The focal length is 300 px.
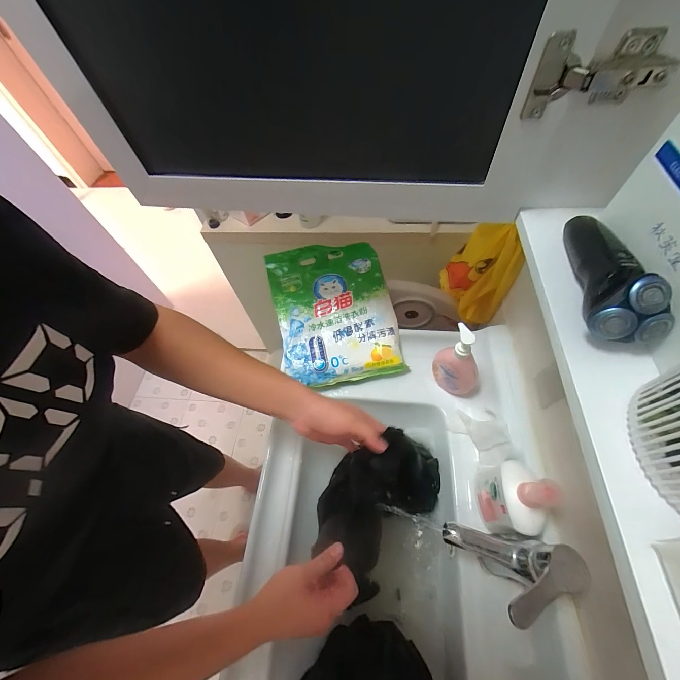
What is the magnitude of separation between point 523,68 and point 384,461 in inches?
18.32

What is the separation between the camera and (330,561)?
1.270ft

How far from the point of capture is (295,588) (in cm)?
36.7

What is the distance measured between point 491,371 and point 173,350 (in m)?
0.577

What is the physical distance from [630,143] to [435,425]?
51.9 centimetres

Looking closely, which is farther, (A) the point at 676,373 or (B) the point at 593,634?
(B) the point at 593,634

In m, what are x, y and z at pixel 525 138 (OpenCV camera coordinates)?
(0.189, -0.206, 0.306)

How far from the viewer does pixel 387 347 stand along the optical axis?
2.096 feet

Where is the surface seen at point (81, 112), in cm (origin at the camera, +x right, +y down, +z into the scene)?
(-31.0, -27.3, 36.0)

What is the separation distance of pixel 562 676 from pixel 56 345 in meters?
0.699

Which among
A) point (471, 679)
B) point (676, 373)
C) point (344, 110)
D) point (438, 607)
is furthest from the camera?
point (438, 607)

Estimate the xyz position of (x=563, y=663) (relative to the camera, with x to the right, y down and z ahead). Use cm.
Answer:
(29.0, 42.0, 38.9)

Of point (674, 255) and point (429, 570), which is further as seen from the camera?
point (429, 570)

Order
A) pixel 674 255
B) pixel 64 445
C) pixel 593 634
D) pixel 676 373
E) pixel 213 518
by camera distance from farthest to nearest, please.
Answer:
pixel 213 518
pixel 593 634
pixel 64 445
pixel 674 255
pixel 676 373

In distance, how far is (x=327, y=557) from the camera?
0.390m

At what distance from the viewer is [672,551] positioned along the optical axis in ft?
0.603

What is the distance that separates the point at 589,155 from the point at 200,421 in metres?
1.564

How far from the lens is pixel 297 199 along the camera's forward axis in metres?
0.400

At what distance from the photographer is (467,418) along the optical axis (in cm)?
59.1

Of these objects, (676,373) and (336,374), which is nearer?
(676,373)

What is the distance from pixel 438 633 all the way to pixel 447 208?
65.8cm

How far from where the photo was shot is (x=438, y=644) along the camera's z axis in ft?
1.587

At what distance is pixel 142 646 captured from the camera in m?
0.316
